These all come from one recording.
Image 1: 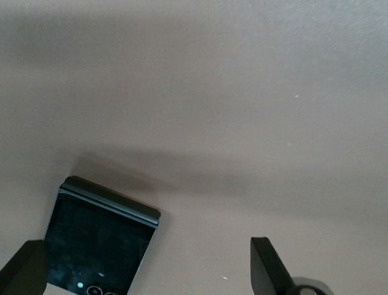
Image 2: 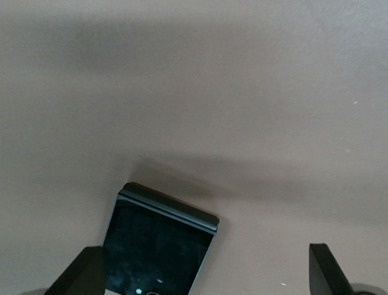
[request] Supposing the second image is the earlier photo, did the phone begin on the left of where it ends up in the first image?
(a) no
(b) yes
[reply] (a)
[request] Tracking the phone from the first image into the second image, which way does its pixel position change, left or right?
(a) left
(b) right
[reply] (b)
